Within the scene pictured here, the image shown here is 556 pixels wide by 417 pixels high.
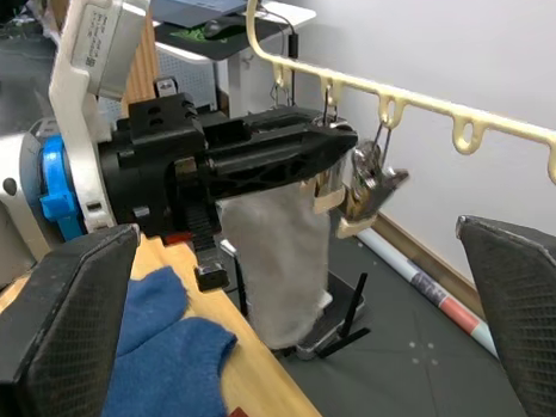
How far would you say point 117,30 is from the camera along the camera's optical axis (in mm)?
162

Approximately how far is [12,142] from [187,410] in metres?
0.24

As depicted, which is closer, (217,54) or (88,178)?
(88,178)

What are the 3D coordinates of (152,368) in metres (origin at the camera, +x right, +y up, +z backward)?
(-0.100, -0.127, -0.372)

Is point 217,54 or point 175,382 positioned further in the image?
point 217,54

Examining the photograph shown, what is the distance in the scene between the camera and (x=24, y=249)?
19.7cm

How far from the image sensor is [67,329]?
6.8 cm

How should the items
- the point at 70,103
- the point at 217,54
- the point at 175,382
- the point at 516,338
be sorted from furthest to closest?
the point at 217,54
the point at 175,382
the point at 70,103
the point at 516,338

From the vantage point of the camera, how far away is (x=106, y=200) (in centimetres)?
18.6

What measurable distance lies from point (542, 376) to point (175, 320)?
1.217ft

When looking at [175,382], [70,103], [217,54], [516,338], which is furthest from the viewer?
[217,54]

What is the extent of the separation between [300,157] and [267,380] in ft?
0.76

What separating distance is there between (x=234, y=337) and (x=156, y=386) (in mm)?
72

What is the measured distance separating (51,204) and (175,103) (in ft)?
0.22

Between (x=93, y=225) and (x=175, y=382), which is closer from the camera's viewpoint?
(x=93, y=225)

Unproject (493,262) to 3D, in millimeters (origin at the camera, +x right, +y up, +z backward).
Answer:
(43, -11, -95)

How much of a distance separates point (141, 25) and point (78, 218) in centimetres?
8.3

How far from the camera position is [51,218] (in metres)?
0.19

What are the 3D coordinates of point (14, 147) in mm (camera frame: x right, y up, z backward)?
(-109, 25, -186)

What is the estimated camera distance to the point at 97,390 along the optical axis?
7.8 centimetres

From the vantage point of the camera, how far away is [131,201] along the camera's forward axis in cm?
19.1

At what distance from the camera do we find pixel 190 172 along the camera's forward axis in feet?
0.63

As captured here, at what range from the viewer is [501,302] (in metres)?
0.09
